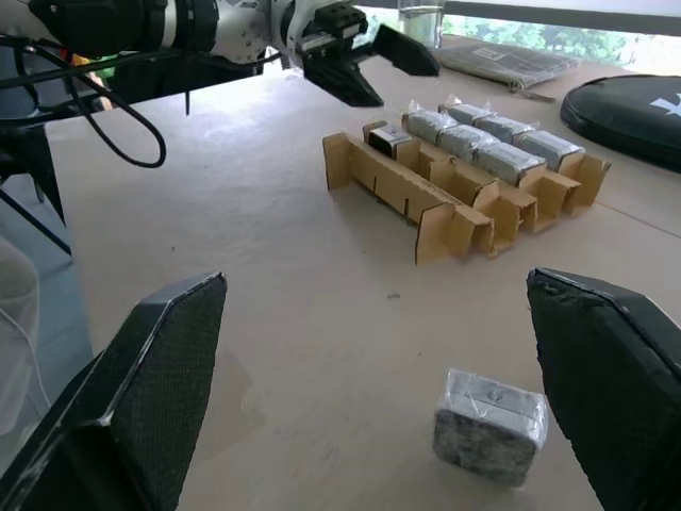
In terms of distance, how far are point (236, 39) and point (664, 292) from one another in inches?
15.35

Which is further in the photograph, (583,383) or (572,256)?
(572,256)

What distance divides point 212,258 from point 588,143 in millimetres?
401

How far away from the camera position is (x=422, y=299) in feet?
0.893

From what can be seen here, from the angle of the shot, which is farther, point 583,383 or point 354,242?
point 354,242

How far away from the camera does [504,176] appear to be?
319mm

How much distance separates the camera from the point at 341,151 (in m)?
0.386

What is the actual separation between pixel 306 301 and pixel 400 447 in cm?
11.4

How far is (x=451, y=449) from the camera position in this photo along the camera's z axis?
0.183 meters

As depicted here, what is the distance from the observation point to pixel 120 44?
0.332 m

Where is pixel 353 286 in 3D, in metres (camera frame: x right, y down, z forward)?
(0.012, 0.021, 0.288)

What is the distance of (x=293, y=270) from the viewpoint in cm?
30.6

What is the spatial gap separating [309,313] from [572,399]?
7.94 inches

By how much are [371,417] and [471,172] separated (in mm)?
211

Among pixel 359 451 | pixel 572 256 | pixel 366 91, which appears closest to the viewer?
pixel 359 451

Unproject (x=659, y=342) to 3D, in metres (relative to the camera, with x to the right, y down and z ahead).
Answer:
(0.048, 0.013, 0.063)

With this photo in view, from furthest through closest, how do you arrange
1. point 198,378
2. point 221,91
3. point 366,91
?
1. point 221,91
2. point 366,91
3. point 198,378

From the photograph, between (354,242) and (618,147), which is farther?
(618,147)

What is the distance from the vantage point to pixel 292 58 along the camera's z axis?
1.274 ft

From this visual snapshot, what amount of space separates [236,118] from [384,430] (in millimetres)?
469

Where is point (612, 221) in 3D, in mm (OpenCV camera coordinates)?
(214, -26, 326)

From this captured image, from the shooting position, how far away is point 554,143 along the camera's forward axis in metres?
0.334

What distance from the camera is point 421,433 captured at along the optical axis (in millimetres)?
199
